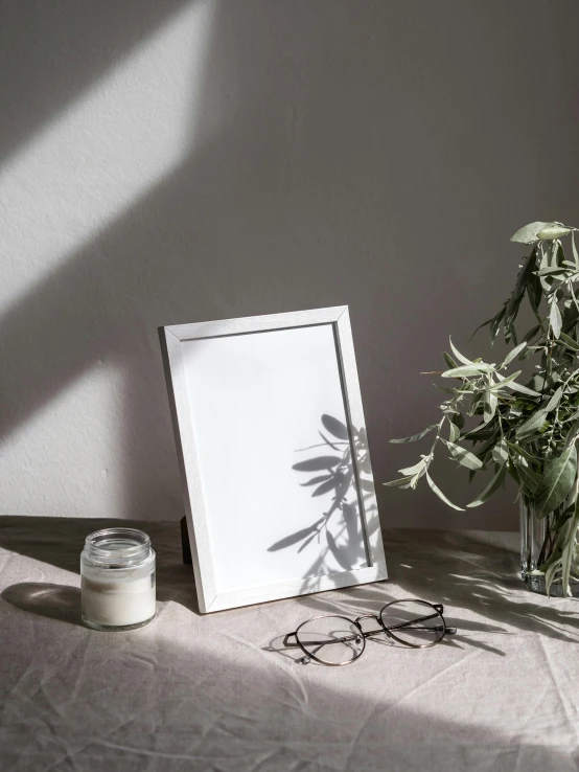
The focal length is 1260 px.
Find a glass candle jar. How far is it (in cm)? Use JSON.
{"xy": [117, 580], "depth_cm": 95.5}
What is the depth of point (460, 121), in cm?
113.7
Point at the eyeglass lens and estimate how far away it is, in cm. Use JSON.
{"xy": [331, 639], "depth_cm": 95.4}
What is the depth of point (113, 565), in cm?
95.7
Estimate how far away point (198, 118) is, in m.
1.133
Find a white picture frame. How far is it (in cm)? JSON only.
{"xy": [272, 456], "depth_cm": 102.7}
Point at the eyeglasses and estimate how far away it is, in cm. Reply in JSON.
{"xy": [352, 634], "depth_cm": 96.6}
